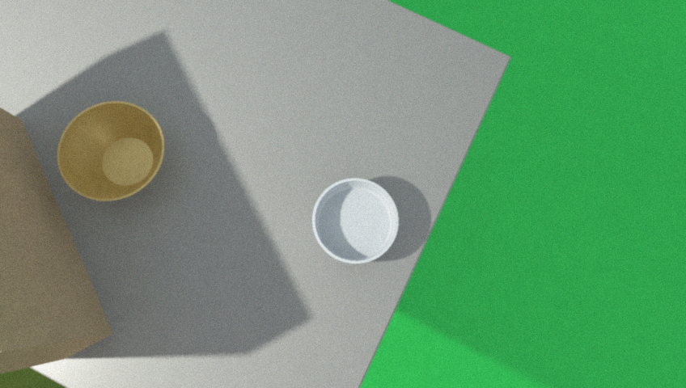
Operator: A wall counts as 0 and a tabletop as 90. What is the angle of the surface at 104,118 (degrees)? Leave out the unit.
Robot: 30
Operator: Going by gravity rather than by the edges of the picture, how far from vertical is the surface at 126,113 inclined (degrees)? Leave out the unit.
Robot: 28
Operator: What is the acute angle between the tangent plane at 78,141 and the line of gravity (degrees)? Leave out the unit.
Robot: 30
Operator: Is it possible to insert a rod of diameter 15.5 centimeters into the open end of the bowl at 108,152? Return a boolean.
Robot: false
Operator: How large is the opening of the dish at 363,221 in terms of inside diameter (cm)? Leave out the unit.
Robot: 8.0
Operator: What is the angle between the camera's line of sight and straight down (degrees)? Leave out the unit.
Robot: 13
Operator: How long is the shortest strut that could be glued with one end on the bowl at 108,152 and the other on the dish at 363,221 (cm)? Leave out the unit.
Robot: 15.4
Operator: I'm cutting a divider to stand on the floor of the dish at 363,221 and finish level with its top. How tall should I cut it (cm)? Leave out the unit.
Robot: 2.0
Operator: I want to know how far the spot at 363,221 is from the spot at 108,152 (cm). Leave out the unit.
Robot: 27.7
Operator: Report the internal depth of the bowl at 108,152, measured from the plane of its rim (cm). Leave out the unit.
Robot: 3.9
